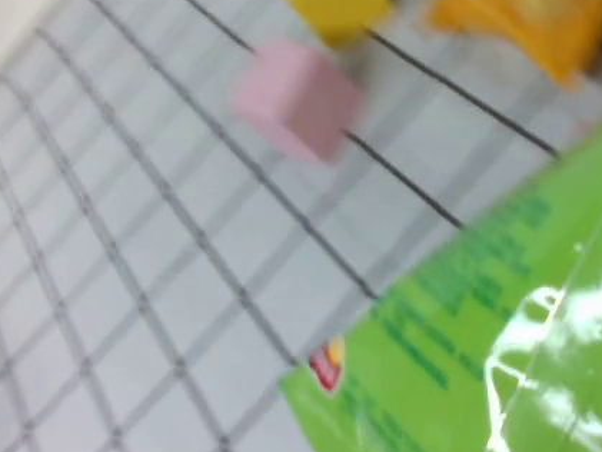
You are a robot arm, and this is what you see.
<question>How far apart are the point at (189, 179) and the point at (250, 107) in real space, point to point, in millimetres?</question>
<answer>~81 mm.</answer>
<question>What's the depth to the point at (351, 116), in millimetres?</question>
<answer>~356 mm.</answer>
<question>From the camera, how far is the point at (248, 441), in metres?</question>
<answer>~0.314 m.</answer>
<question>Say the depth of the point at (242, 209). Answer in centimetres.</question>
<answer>~37.8 cm.</answer>
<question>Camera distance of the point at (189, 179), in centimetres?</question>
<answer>~41.2 cm.</answer>
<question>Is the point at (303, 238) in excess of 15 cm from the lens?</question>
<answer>Yes.</answer>
